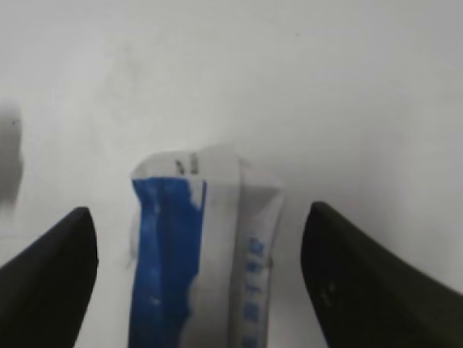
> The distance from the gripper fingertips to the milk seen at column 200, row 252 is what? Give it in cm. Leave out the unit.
4.1
